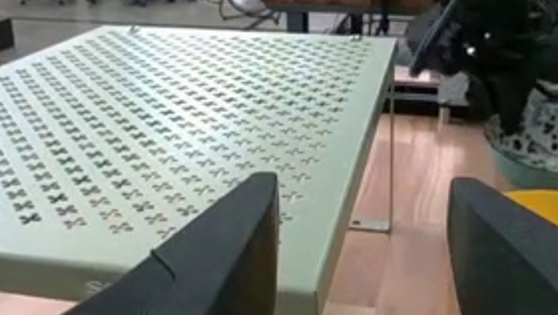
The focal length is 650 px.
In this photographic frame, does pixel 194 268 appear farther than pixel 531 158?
No

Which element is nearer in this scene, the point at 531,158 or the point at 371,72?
the point at 371,72

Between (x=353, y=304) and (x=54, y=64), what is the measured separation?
0.788 feet

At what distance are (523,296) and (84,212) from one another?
17.4 centimetres

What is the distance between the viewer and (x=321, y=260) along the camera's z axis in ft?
0.630

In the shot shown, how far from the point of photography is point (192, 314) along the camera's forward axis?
64 millimetres

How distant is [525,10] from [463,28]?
48 millimetres

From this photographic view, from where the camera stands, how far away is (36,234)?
0.211 m

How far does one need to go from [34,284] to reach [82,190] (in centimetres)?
4.7

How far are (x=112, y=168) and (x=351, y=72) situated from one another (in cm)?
17.2

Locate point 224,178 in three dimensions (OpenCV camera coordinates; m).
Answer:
(-0.020, 0.007, 0.246)

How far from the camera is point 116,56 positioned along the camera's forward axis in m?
0.419

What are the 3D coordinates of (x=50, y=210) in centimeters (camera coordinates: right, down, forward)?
(-7.7, 1.7, 22.5)

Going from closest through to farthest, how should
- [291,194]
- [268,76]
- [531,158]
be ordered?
[291,194]
[268,76]
[531,158]

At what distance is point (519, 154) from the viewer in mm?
578

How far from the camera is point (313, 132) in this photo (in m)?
0.289

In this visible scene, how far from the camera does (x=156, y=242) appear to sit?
0.205 meters

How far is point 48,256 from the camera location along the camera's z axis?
199 mm

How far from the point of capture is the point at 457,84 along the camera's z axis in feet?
2.610

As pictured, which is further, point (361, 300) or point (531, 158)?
point (531, 158)

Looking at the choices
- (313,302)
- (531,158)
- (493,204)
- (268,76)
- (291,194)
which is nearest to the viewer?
(493,204)

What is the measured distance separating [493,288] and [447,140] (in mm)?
639

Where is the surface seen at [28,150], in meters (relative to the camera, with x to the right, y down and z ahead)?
(-0.103, -0.004, 0.274)
